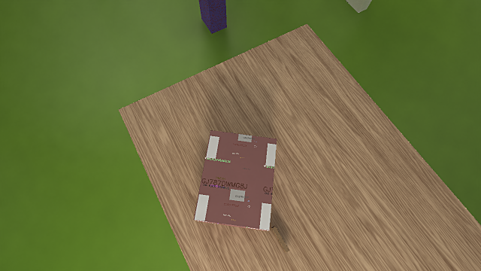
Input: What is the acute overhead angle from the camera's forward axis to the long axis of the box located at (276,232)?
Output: 33 degrees.
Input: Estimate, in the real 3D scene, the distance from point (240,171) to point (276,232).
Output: 19.3 centimetres.
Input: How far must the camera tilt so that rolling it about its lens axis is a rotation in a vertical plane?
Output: 69 degrees.
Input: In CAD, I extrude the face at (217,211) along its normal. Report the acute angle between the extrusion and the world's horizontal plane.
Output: 90 degrees.
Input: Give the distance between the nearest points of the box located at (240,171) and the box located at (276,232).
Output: 1.6 centimetres.
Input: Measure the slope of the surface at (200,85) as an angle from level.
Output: 0 degrees.
